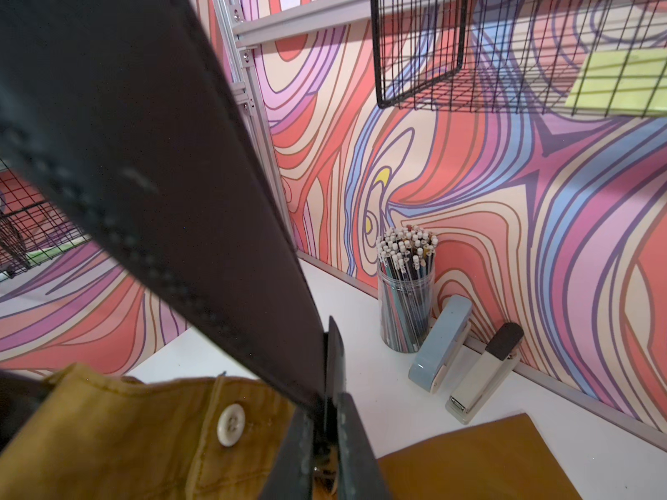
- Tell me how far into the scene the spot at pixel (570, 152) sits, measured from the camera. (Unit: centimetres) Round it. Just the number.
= 31
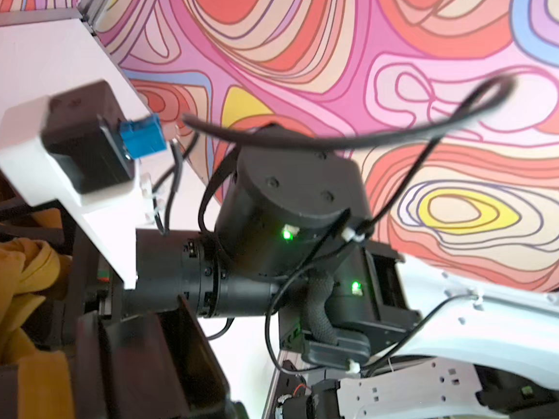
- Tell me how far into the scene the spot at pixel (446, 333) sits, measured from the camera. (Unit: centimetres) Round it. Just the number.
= 26
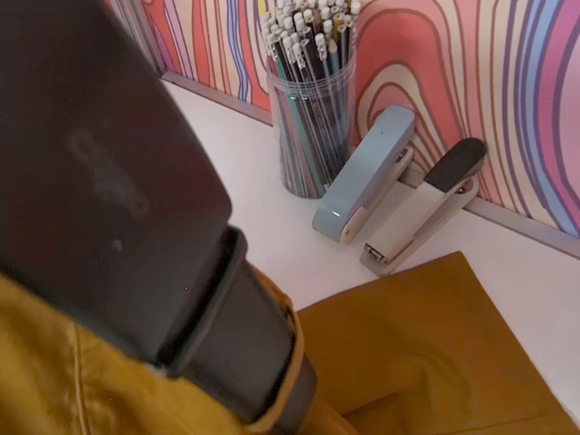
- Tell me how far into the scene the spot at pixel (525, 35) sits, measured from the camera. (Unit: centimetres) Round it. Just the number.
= 38
